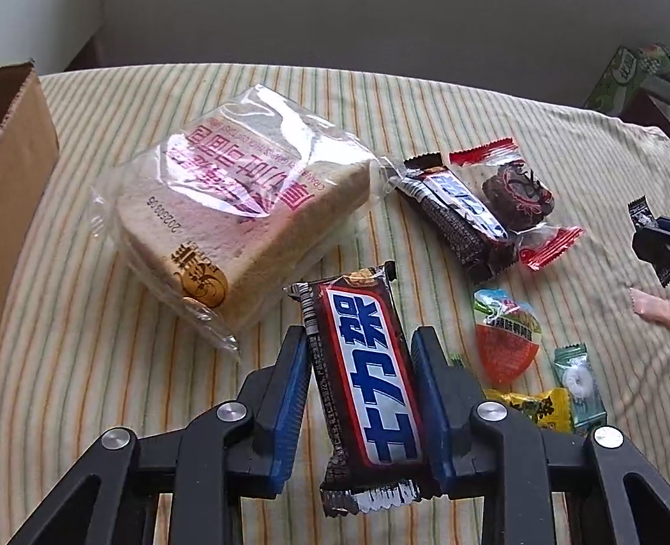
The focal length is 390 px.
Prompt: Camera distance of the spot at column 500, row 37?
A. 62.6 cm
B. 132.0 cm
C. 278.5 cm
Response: A

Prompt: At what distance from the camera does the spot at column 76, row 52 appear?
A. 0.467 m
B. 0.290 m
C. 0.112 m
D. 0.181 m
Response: A

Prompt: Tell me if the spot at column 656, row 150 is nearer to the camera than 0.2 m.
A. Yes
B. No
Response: B

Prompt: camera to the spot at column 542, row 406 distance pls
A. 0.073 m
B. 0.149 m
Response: B

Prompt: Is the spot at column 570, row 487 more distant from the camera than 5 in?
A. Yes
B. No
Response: B

